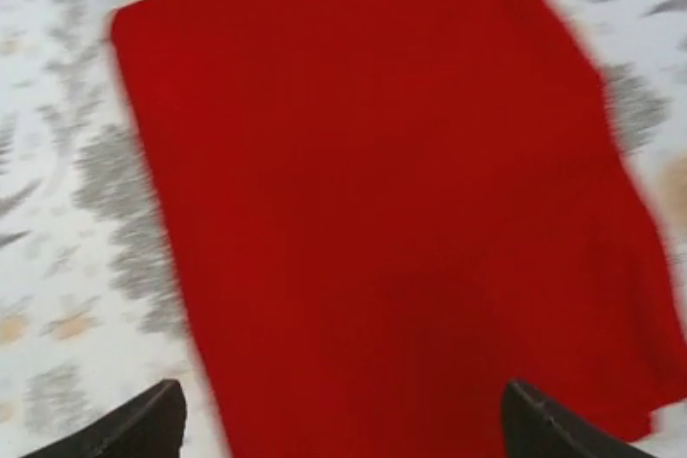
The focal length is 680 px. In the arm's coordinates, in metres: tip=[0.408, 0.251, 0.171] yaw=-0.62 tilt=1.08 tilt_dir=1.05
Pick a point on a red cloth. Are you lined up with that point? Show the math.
Red cloth: at (410, 226)
Spot straight below the gripper: (406, 419)
Error right in the image ≈ 0.003 m
Error up in the image ≈ 0.084 m
Image right, in the arm's axes = (cos(yaw), sin(yaw)) = (cos(-0.62), sin(-0.62)) = (0.814, -0.581)
Image up, in the arm's axes = (-sin(yaw), cos(yaw)) = (0.581, 0.814)
Move = error right * image right + error up * image up = 0.003 * (0.814, -0.581) + 0.084 * (0.581, 0.814) = (0.051, 0.067) m
New position = tip + move = (0.408, 0.251) + (0.051, 0.067) = (0.459, 0.318) m
Distance to move = sqrt(0.051^2 + 0.067^2) = 0.084 m
Lined up (within 0.02 m)? 0.084 >= 0.02, so no
